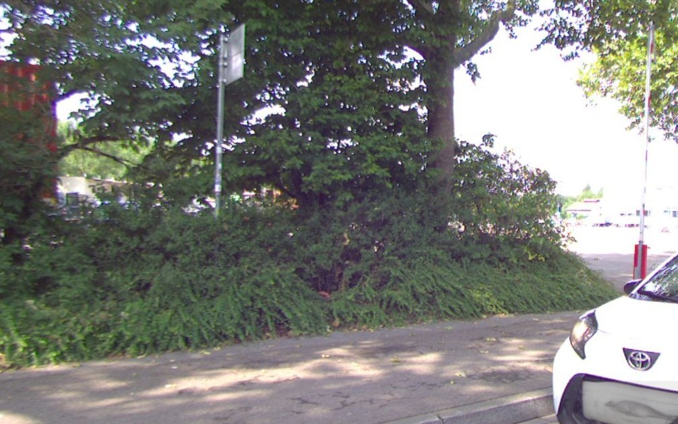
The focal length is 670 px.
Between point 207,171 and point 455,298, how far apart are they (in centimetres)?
369

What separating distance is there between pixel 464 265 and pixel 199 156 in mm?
4284

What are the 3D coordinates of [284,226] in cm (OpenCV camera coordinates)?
(-72, 19, 926)

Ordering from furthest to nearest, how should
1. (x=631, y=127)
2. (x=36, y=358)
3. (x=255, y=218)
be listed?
(x=631, y=127), (x=255, y=218), (x=36, y=358)

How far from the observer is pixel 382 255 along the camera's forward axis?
8839mm

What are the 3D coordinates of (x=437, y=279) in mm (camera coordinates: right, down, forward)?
(1347, 888, 9075)

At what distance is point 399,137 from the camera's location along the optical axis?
9.56m

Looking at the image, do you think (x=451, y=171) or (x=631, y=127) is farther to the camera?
(x=631, y=127)

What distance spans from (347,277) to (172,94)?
2915 millimetres

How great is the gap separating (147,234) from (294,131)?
2296 millimetres

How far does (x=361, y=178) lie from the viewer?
904cm

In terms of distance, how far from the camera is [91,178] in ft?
24.9

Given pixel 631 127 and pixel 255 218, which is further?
pixel 631 127

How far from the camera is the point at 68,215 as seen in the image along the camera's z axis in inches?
281

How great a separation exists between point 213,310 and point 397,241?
9.31 feet

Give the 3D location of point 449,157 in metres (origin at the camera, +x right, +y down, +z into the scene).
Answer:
(1.83, -0.86, 10.91)

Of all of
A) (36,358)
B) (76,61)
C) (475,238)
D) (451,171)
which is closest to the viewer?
(36,358)

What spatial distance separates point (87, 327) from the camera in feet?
22.2

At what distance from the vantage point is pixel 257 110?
410 inches

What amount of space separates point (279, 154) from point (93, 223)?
2.47 meters

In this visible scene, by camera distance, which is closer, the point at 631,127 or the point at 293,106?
the point at 293,106

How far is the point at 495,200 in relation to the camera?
10223 mm

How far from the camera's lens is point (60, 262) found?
7.33 m
